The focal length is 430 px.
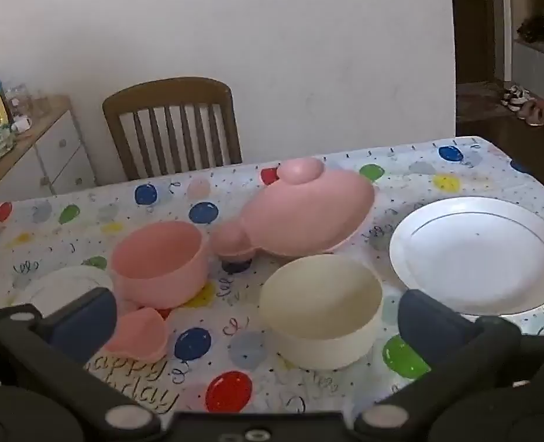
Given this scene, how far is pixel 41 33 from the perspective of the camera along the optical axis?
1164mm

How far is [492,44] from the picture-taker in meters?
2.792

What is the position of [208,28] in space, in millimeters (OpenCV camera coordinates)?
(-190, -579, 1212)

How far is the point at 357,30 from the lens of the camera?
1.242m

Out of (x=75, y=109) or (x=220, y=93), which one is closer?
(x=220, y=93)

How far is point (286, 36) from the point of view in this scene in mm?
1244

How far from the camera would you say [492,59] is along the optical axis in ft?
9.376

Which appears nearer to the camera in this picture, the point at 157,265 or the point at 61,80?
the point at 157,265

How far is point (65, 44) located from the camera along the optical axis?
1.193 metres

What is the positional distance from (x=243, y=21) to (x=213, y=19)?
91 mm

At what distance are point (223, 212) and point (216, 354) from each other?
0.262m

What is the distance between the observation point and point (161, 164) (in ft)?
4.628

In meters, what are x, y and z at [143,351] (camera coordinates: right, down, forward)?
(-0.128, 0.132, 0.412)

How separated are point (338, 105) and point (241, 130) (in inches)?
12.87

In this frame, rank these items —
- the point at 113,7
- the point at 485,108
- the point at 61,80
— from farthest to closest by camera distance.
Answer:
the point at 485,108
the point at 61,80
the point at 113,7

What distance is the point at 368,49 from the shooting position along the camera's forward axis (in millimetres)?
1278

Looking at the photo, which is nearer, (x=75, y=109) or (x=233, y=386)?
(x=233, y=386)

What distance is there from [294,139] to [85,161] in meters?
0.712

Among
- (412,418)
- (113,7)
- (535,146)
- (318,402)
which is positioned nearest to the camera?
(412,418)

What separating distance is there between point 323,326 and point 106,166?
1.226 meters

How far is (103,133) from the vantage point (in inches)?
53.95

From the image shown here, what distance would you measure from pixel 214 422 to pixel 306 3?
52.20 inches

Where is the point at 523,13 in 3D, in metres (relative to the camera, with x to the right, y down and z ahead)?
(1.827, -1.448, 2.478)
